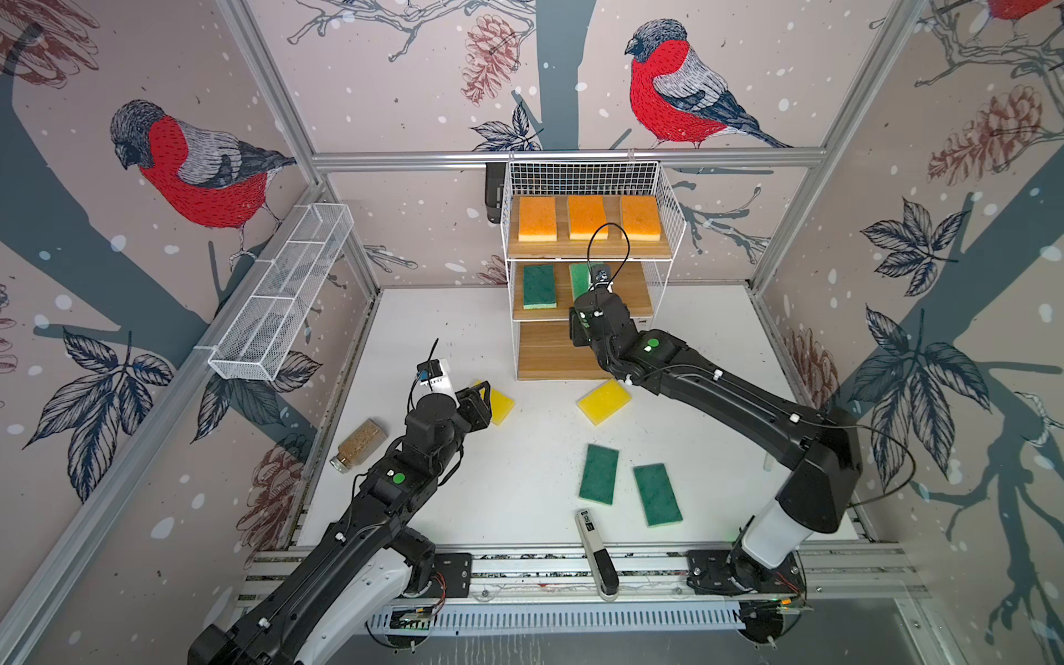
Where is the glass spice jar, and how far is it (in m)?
(366, 439), 0.878 m
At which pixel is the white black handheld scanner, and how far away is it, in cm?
(606, 579), 69.2 cm
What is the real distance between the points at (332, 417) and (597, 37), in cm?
104.8
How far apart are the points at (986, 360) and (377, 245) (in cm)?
131.4
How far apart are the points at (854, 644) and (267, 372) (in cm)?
108.9
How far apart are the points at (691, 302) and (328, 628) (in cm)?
108.7
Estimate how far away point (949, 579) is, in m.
0.68
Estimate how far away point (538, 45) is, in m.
0.81
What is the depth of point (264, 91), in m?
0.81
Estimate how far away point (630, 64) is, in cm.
83.3
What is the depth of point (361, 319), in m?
1.22
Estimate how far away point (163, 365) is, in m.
0.61
